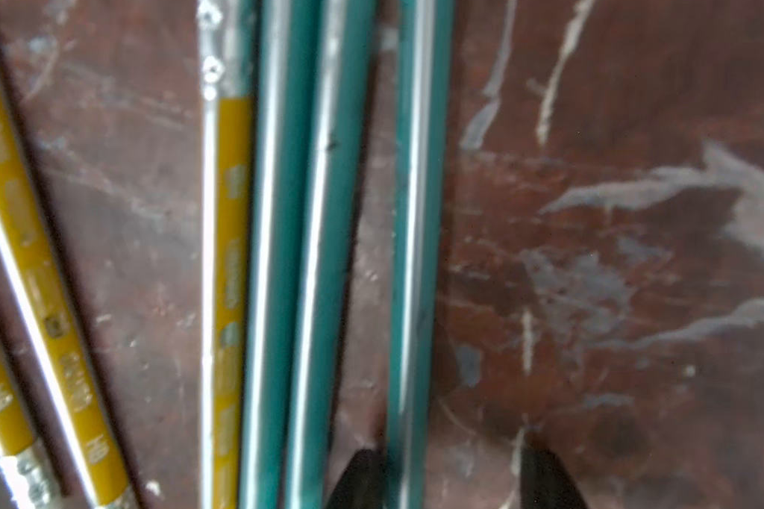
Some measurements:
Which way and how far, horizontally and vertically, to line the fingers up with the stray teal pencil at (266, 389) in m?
0.034 left and 0.016 up
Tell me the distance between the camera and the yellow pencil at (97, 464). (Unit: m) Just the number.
0.101
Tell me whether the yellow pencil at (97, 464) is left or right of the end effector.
left
